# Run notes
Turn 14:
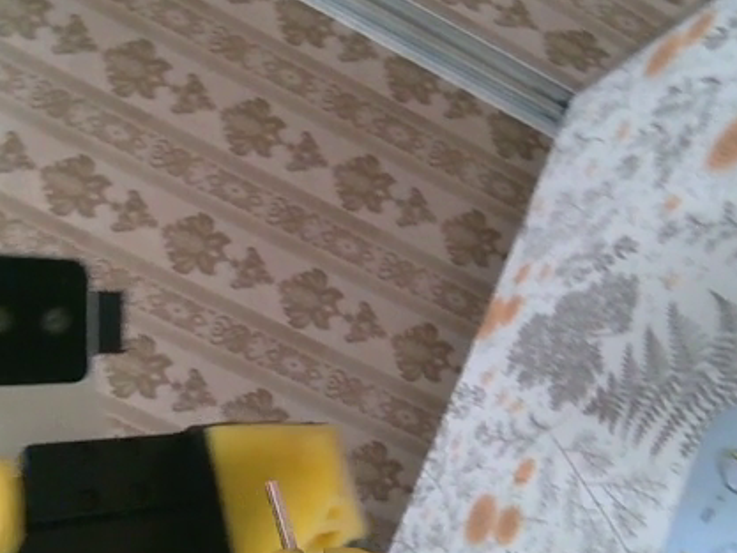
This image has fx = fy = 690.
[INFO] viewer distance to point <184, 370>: 27.4 inches
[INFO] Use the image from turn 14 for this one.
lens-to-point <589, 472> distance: 16.6 inches
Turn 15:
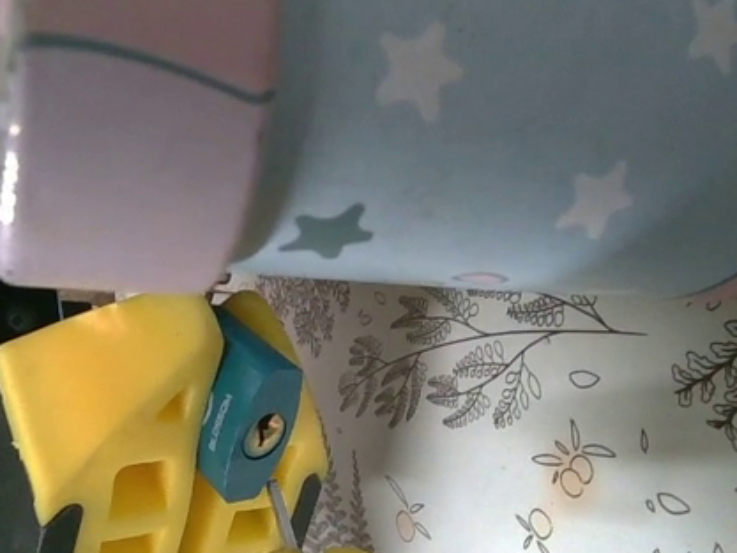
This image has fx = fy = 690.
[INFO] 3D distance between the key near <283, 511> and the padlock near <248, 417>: 1.2 inches
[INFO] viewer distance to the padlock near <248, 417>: 4.1 inches
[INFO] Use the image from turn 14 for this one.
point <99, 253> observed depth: 27.1 inches
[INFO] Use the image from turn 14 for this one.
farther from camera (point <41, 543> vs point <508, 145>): point <508, 145>
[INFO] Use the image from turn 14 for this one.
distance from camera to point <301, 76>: 30.3 inches
